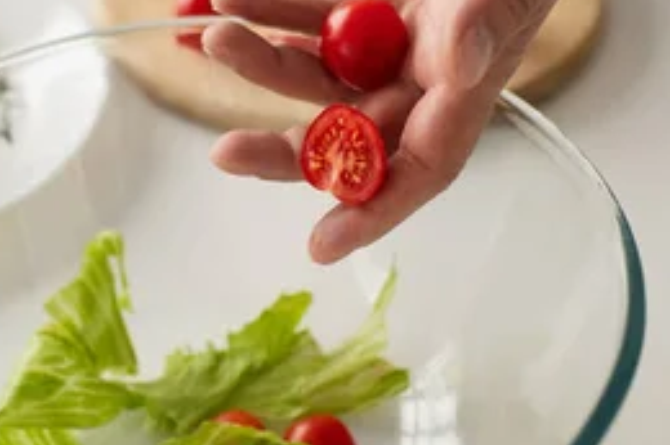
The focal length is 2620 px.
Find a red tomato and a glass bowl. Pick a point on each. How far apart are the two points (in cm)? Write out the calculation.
Red tomato: at (344, 155), depth: about 85.6 cm
Glass bowl: at (197, 276), depth: about 93.5 cm
Difference across the image: about 6.6 cm
Depth difference = 93.5 - 85.6 = 7.9 cm
Distance = sqrt(difference across the image^2 + depth difference^2) = sqrt(6.6^2 + 7.9^2) = 10.3 cm
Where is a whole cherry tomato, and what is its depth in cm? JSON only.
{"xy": [364, 42], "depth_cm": 88.4}
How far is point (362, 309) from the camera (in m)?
0.909
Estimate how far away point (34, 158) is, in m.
0.966
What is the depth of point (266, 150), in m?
0.864
